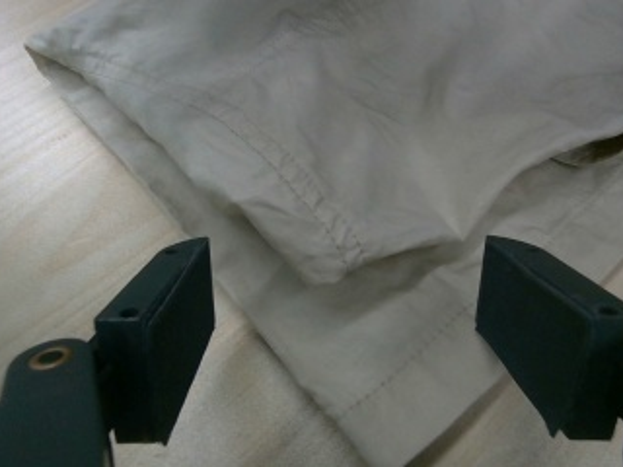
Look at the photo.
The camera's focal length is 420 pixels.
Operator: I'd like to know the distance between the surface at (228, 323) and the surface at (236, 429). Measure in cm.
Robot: approximately 2.8 centimeters
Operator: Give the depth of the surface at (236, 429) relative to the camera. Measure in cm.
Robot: approximately 10.8 centimeters
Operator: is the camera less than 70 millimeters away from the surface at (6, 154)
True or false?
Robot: false
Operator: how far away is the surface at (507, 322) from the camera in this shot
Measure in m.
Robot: approximately 0.087 meters
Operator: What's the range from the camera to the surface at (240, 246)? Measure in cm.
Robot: approximately 12.0 centimeters
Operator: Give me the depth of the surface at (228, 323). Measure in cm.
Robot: approximately 12.2 centimeters
